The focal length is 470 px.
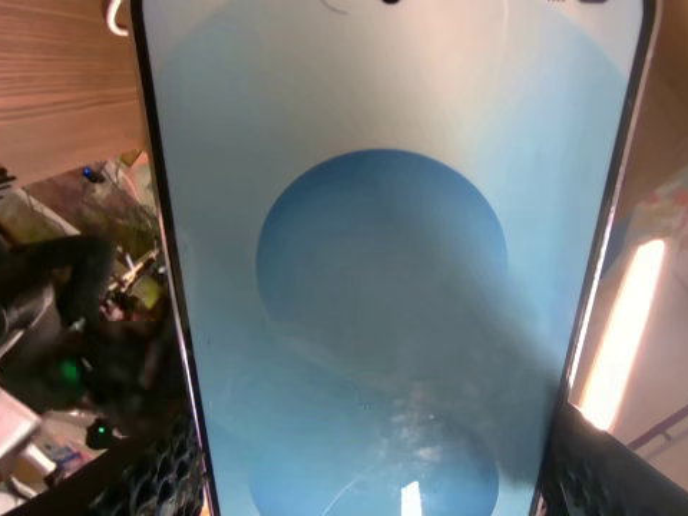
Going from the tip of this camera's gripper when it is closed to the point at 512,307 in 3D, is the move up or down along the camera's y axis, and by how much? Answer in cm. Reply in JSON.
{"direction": "up", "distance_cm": 2.6}

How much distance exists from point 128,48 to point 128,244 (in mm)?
1820

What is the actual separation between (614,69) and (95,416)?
1.683ft

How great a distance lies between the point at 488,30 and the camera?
0.197ft

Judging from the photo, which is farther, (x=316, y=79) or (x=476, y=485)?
(x=476, y=485)

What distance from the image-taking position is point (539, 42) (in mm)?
60

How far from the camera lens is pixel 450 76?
63mm

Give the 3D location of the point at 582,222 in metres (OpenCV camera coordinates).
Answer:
(0.037, -0.005, 0.070)

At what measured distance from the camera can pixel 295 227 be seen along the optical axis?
0.239 feet

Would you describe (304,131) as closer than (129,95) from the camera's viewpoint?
Yes

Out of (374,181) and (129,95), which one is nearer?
(374,181)

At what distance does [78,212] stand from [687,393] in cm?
304.1

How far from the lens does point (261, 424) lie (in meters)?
0.087

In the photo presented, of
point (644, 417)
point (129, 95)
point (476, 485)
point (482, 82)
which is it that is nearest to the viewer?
point (482, 82)

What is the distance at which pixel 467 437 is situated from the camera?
8.5cm

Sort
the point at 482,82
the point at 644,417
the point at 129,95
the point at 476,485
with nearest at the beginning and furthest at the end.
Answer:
1. the point at 482,82
2. the point at 476,485
3. the point at 129,95
4. the point at 644,417

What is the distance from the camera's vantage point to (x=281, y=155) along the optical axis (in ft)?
0.226

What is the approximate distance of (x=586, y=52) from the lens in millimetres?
60

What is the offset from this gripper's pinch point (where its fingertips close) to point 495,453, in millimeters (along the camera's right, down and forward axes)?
(23, 3, -9)

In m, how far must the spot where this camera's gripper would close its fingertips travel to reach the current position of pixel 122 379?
0.401

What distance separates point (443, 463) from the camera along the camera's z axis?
0.287ft

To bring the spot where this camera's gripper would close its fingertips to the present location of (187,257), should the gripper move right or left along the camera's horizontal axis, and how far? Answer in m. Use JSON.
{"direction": "left", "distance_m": 0.031}

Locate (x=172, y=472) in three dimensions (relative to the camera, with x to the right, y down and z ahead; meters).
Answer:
(-0.031, 0.038, 0.085)

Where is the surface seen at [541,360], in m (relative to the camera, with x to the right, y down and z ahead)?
(0.034, 0.018, 0.078)

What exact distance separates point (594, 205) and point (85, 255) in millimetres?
1922

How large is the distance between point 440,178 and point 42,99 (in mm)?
598
